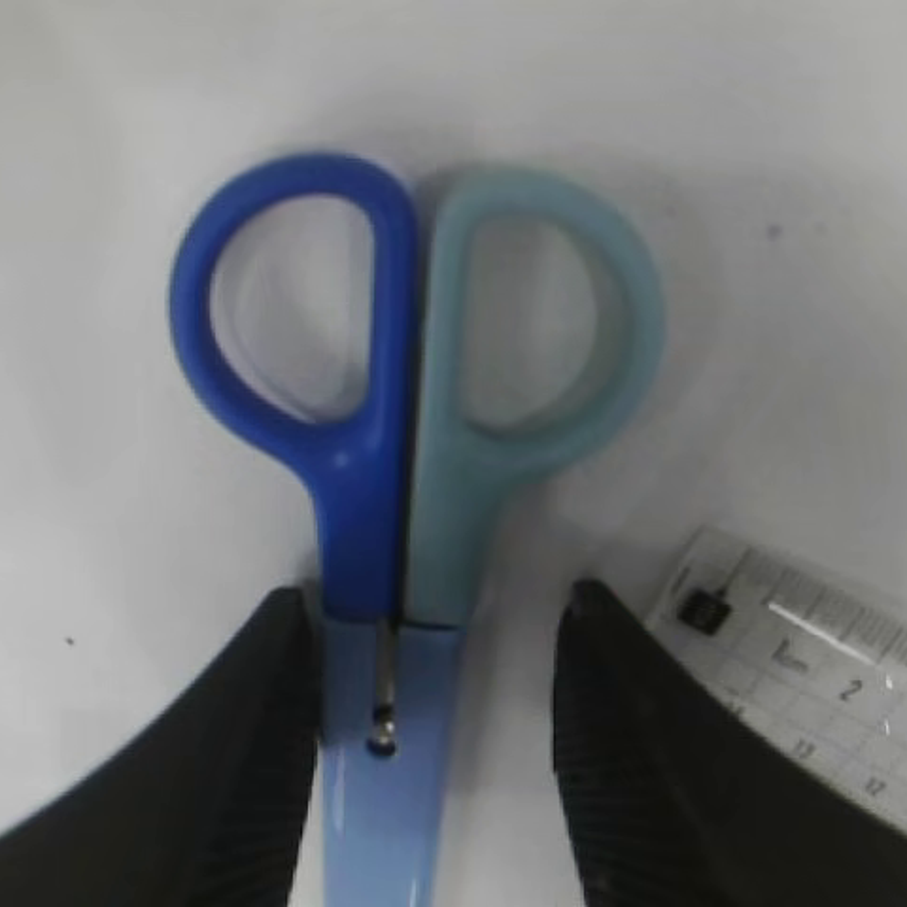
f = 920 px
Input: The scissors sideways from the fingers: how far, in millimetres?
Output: 3 to the left
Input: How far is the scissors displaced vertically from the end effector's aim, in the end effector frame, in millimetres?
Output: 21 up
